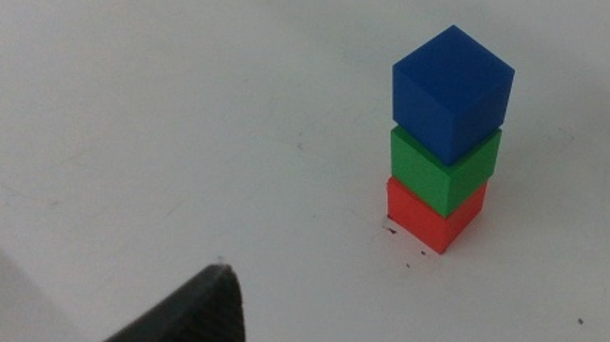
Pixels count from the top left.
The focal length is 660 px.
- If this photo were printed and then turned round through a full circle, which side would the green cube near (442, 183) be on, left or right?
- right
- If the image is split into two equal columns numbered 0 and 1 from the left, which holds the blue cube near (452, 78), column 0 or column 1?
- column 1
